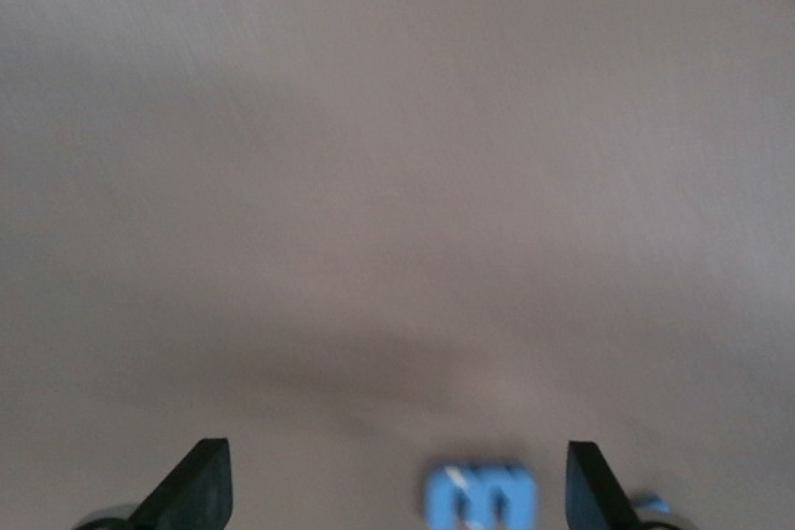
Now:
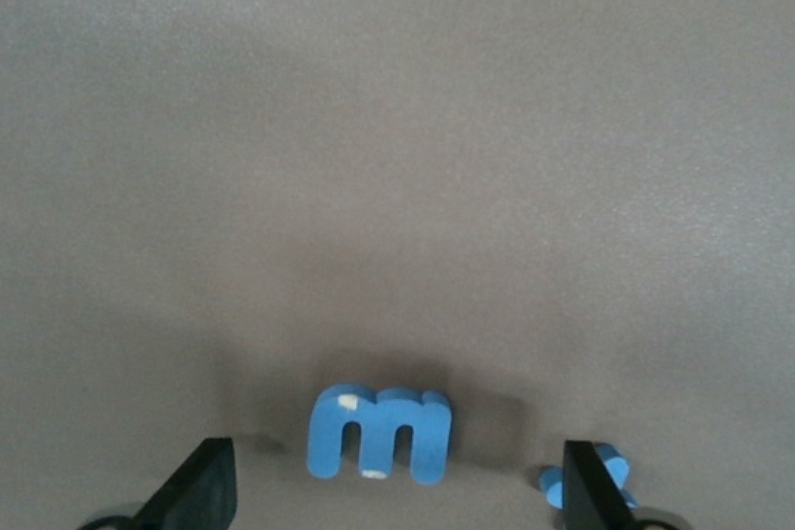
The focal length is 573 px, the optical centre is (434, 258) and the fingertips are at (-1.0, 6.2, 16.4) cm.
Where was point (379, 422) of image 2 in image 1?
[480, 492]
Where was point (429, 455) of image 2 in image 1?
[522, 516]
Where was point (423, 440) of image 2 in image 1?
[516, 504]
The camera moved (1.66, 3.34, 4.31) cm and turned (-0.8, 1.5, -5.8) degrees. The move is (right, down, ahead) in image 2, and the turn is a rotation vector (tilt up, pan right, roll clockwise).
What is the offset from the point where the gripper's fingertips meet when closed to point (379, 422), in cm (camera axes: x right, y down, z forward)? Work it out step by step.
In image 1: (480, 492)
Lens distortion: small
Corrected for the turn = (480, 492) rotated by (0.8, -1.5, 5.8) degrees = (441, 485)
Disparity in y = 485 - 422 = 63 px
Pixels from centre = 485 - 258 = 227 px
Depth = (focal length * move down - pixels from centre * move ahead) / disparity = (573 * 3.34 - 227 * 4.31) / 63 = (1913.82 - 978.37) / 63 = 935.45 / 63 = 14.8 cm
Right of the camera = (x - centre x) * depth / focal length = (379 - 434) * 14.8 / 573 = -1.4 cm
Down from the camera = (y - centre y) * depth / focal length = (422 - 258) * 14.8 / 573 = 4.2 cm
Offset = (right, down, depth) - fingertips = (-1.4, 4.2, 14.8) - (-1.0, 6.2, 16.4) = (-0.4, -2.0, -1.6) cm
Between the fingers? no
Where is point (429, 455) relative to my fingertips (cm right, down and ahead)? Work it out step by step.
In image 1: (522, 516)
Lens distortion: small
Corrected for the turn = (522, 516) rotated by (0.8, -1.5, 5.8) degrees = (480, 512)
Disparity in y = 512 - 455 = 57 px
Pixels from centre = 512 - 258 = 254 px
Depth = (focal length * move down - pixels from centre * move ahead) / disparity = (573 * 3.34 - 254 * 4.31) / 57 = (1913.82 - 1094.74) / 57 = 819.08 / 57 = 14.4 cm
Right of the camera = (x - centre x) * depth / focal length = (429 - 434) * 14.4 / 573 = -0.1 cm
Down from the camera = (y - centre y) * depth / focal length = (455 - 258) * 14.4 / 573 = 5.0 cm
Offset = (right, down, depth) - fingertips = (-0.1, 5.0, 14.4) - (-1.0, 6.2, 16.4) = (0.9, -1.2, -2.0) cm
Between the fingers? maybe
